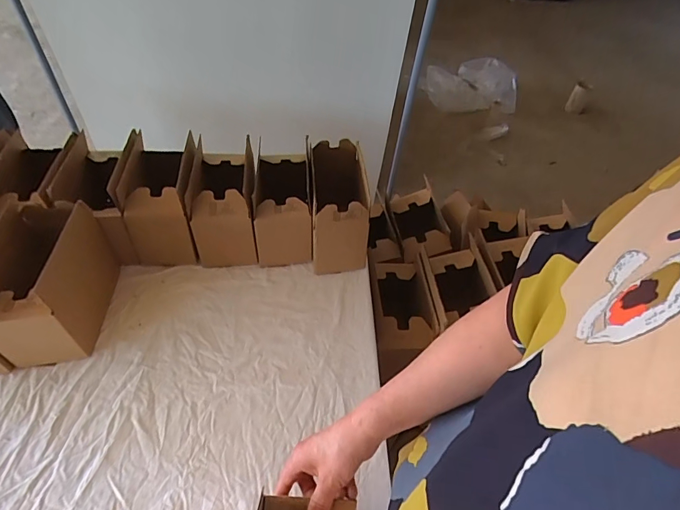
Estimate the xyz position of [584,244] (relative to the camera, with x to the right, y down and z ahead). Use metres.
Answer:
(0.176, -0.008, 0.300)

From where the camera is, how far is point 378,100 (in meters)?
0.827

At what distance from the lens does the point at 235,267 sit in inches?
32.75

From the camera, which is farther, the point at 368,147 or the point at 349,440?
the point at 368,147

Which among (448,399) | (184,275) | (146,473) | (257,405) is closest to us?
(448,399)

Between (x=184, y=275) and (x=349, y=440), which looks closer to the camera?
(x=349, y=440)

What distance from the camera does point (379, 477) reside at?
0.587m

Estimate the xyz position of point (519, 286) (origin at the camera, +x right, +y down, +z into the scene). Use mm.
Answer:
(169, 30, 390)

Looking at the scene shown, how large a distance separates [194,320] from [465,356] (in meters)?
0.519

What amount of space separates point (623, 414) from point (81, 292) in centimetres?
73.4

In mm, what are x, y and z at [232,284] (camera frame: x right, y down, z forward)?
(-211, 57, 811)

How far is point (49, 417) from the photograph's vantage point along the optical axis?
616mm

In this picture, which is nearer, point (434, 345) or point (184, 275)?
point (434, 345)

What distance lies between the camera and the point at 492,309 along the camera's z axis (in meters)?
0.405

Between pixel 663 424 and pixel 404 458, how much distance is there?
0.296 meters

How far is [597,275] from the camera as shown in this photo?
269mm

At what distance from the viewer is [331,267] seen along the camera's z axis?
82.6 cm

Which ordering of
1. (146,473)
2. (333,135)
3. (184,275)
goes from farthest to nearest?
(333,135) → (184,275) → (146,473)

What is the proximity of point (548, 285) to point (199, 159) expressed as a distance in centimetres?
69.7

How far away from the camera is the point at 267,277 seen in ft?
2.711

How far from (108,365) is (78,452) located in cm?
13.5

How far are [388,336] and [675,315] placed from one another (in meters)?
0.675

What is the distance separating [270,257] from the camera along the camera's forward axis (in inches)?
32.68
